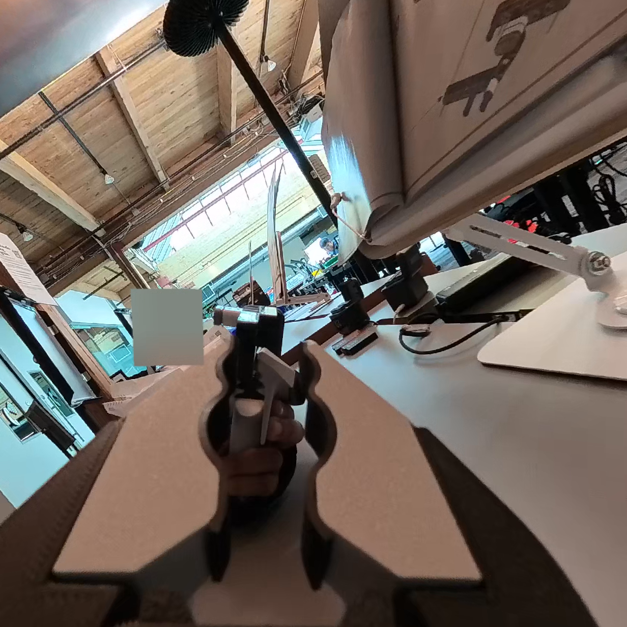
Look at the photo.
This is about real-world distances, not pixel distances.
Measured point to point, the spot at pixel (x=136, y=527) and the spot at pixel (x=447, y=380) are 13.2 inches apart.
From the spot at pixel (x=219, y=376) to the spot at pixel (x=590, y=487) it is 6.7 inches.
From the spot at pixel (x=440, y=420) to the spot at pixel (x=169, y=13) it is 73.0 inches.
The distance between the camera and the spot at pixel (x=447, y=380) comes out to 14.4 inches.
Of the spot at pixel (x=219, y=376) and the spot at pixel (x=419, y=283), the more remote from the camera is the spot at pixel (x=419, y=283).
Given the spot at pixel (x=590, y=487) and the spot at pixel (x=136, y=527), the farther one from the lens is the spot at pixel (x=590, y=487).
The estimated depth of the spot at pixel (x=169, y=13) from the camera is 64.1 inches.
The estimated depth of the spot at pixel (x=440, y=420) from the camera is 12.0 inches.
